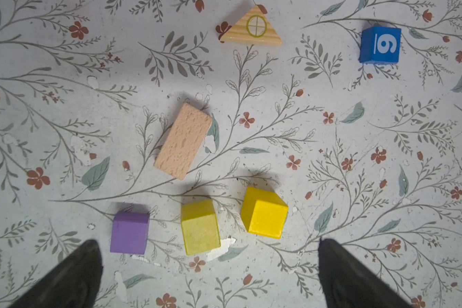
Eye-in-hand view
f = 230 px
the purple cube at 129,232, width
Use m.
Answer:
0.03 meters
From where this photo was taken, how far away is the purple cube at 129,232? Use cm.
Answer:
20 centimeters
